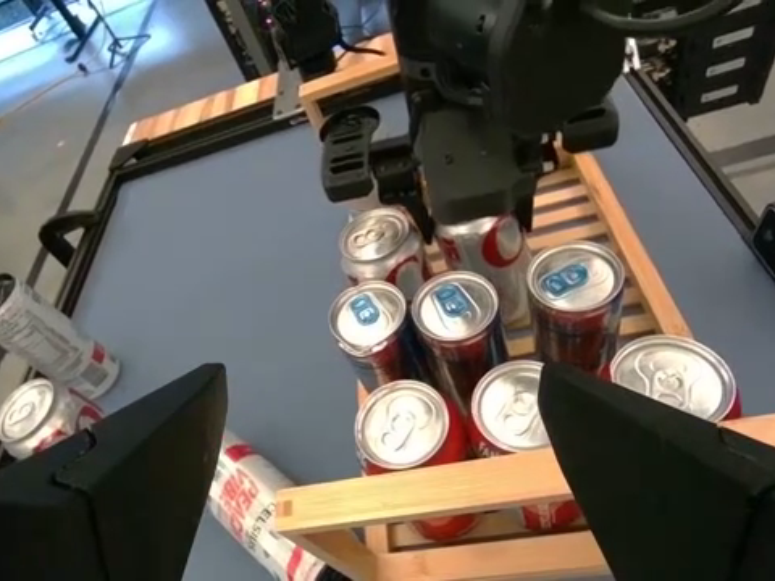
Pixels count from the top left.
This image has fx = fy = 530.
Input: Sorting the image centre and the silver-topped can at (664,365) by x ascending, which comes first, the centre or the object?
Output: the centre
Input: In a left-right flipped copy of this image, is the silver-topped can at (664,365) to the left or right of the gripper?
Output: left
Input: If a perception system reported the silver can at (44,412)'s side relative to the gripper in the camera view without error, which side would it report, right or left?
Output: left
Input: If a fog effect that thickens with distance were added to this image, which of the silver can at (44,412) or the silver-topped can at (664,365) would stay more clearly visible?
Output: the silver-topped can
